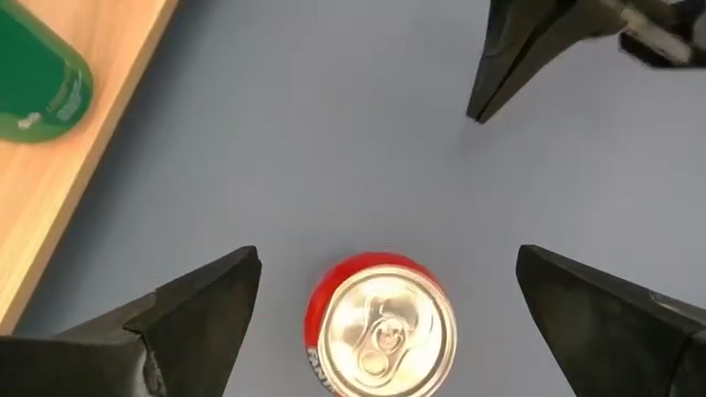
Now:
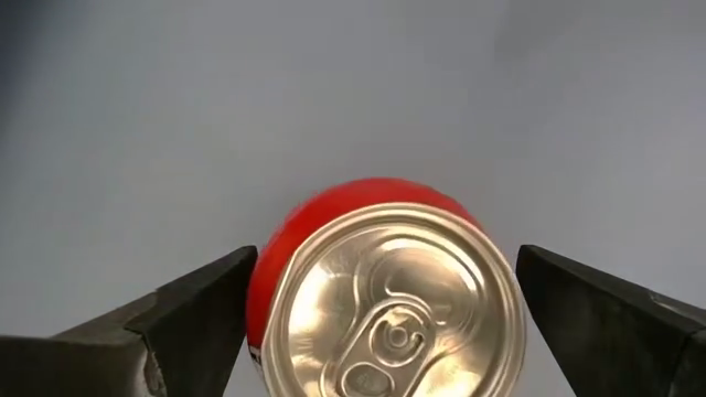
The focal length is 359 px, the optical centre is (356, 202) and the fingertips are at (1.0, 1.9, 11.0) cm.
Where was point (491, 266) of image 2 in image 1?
[439, 303]
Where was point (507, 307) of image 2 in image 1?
[448, 325]
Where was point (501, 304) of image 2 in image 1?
[444, 324]
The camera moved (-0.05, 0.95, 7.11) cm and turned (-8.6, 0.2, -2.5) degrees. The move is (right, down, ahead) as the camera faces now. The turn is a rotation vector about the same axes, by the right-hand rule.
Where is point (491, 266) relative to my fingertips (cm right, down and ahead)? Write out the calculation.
Match in image 1: (439, 303)
Lens distortion: small
Without the rotation = (439, 303) rotated by (8.6, -0.2, 2.5) degrees = (432, 250)
Parallax in x = 432 − 491 = -59 px
Pixels from centre = 432 − 356 = 76 px
Depth = (focal length × move right − pixels from centre × move ahead) ÷ parallax = (359 × (-0.05) − 76 × 7.11) ÷ (-59) = (-17.95 − 540.36) ÷ (-59) = -558.31 ÷ (-59) = 9.5 cm
Right of the camera = (x − centre x) × depth ÷ focal length = (491 − 356) × 9.5 ÷ 359 = 3.6 cm
Down from the camera = (y − centre y) × depth ÷ focal length = (266 − 202) × 9.5 ÷ 359 = 1.7 cm
Offset = (right, down, depth) − fingertips = (3.6, 1.7, 9.5) − (1.0, 1.9, 11.0) = (2.6, -0.2, -1.5) cm
Is that point where the fingertips would close? maybe
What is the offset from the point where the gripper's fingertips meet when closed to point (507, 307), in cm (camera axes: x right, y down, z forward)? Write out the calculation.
Match in image 1: (448, 325)
Lens distortion: small
Without the rotation = (448, 325) rotated by (8.6, -0.2, 2.5) degrees = (439, 271)
Parallax in x = 439 − 507 = -68 px
Pixels from centre = 439 − 356 = 83 px
Depth = (focal length × move right − pixels from centre × move ahead) ÷ parallax = (359 × (-0.05) − 83 × 7.11) ÷ (-68) = (-17.95 − 590.13) ÷ (-68) = -608.08 ÷ (-68) = 8.9 cm
Right of the camera = (x − centre x) × depth ÷ focal length = (507 − 356) × 8.9 ÷ 359 = 3.7 cm
Down from the camera = (y − centre y) × depth ÷ focal length = (307 − 202) × 8.9 ÷ 359 = 2.6 cm
Offset = (right, down, depth) − fingertips = (3.7, 2.6, 8.9) − (1.0, 1.9, 11.0) = (2.7, 0.7, -2.1) cm
Is that point where the fingertips would close? maybe
